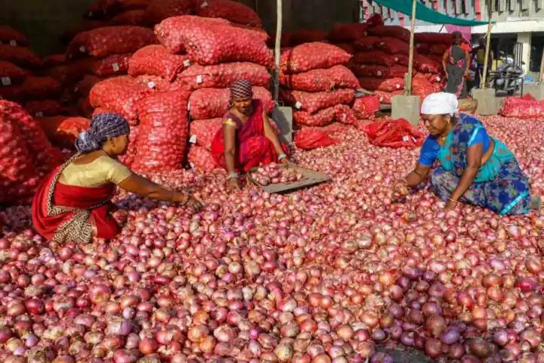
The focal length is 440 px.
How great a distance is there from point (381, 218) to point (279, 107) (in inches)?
126

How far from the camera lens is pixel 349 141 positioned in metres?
6.92

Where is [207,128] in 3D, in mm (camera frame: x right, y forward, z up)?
(-753, 5094, 612)

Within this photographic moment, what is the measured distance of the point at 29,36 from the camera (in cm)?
673

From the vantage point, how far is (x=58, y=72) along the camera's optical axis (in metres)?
6.24

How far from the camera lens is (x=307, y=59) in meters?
6.81

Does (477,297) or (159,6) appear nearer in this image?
(477,297)

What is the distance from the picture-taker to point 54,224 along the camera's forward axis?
310cm

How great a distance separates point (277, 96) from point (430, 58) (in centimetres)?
595

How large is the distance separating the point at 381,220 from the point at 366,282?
957mm

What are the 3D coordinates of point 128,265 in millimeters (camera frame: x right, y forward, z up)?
(-934, 2834, -542)

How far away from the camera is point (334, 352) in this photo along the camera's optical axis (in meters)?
2.00

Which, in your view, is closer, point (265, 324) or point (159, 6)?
point (265, 324)

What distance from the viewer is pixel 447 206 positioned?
350 centimetres

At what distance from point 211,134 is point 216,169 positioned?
0.42 meters

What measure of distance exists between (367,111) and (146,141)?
4.39m

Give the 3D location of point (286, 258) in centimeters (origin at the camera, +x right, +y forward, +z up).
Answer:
(10, 300, -53)

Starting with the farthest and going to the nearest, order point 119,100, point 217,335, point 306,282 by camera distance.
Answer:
point 119,100
point 306,282
point 217,335

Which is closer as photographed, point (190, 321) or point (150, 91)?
point (190, 321)

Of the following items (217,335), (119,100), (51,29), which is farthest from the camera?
(51,29)

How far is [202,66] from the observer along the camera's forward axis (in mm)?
5238

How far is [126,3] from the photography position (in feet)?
20.5

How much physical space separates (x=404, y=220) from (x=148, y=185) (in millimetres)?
2003
